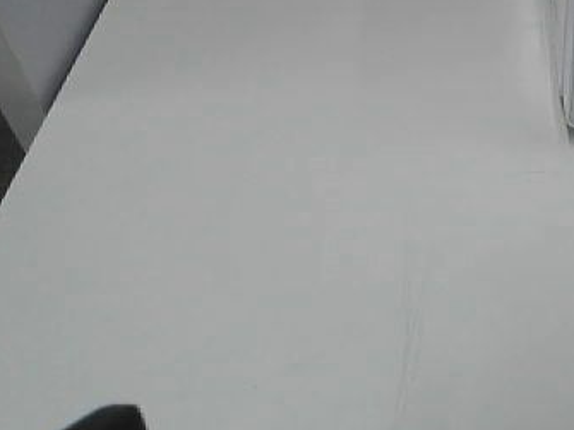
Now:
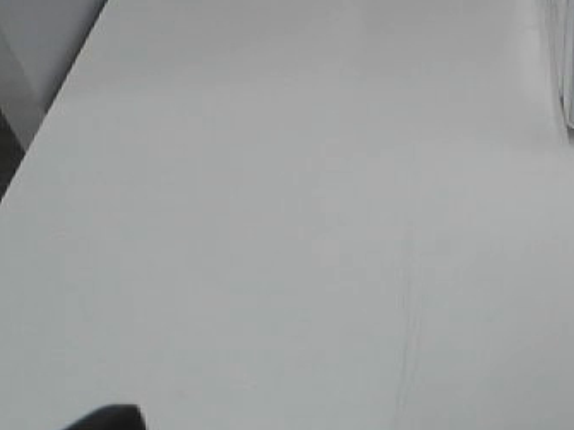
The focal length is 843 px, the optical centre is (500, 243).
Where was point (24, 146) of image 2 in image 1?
[25, 147]
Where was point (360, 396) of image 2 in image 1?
[360, 397]
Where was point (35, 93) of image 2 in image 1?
[35, 93]
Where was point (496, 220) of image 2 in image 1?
[496, 220]
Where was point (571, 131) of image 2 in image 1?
[571, 130]
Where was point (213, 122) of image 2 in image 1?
[213, 122]
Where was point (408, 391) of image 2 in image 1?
[408, 391]
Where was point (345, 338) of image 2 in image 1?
[345, 338]
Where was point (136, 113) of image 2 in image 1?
[136, 114]
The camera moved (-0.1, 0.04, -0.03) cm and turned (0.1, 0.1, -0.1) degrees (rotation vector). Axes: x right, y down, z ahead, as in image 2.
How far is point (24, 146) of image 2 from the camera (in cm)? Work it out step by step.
Match in image 1: (25, 147)
Lens distortion: too large to triangulate
Estimated depth ≈ 65.3 cm
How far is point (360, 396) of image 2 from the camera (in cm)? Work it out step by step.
Match in image 1: (360, 397)
Lens distortion: small
With the camera's turn undone = (360, 397) rotated by (-0.1, -0.1, 0.1) degrees = (358, 398)
Shift in x = 358 − 360 = -2 px, too small to triangulate
Estimated depth ≈ 42.9 cm
